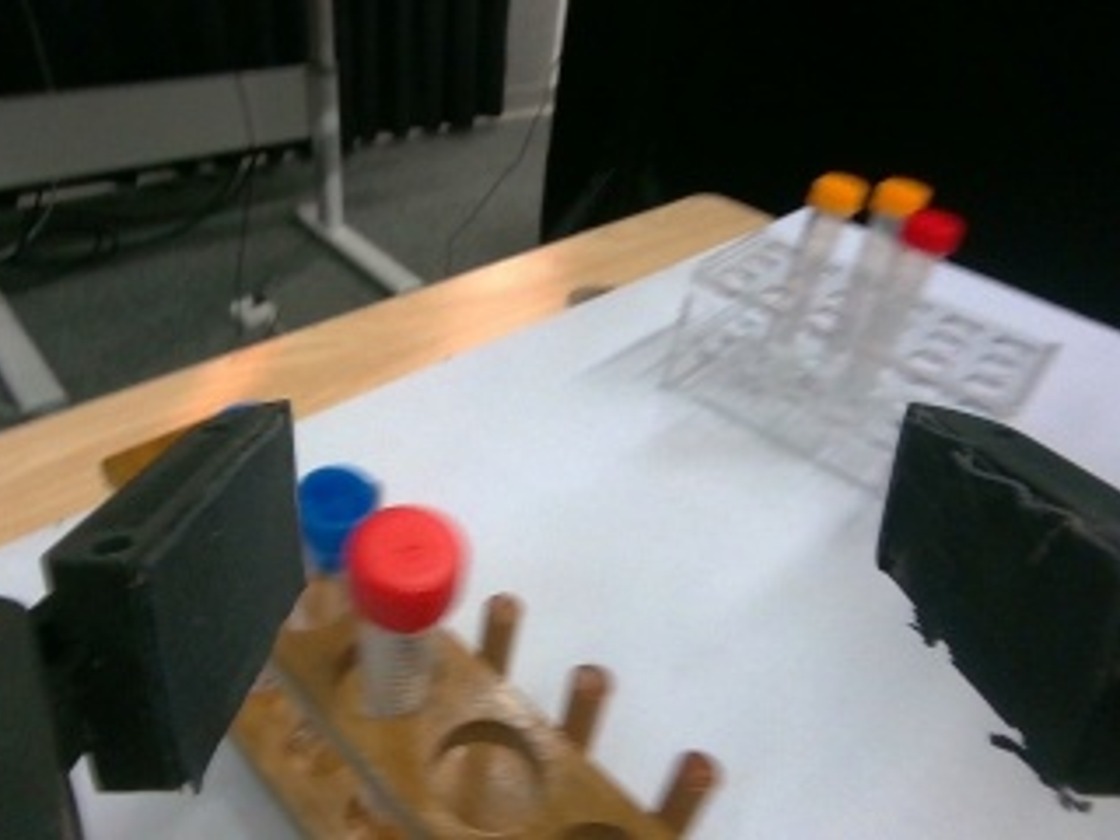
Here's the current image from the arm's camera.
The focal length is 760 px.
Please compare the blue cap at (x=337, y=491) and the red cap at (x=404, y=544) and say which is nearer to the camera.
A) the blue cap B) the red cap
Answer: B) the red cap
